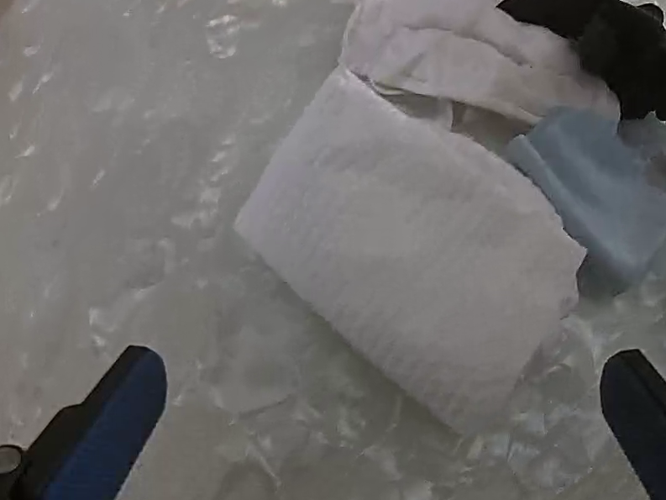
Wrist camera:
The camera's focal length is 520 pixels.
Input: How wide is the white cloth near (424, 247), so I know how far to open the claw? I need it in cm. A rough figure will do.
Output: roughly 12 cm
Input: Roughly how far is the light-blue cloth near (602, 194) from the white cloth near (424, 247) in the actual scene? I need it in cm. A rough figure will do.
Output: That's roughly 11 cm.
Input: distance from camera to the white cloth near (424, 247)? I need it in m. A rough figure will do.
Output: It's about 0.18 m away.
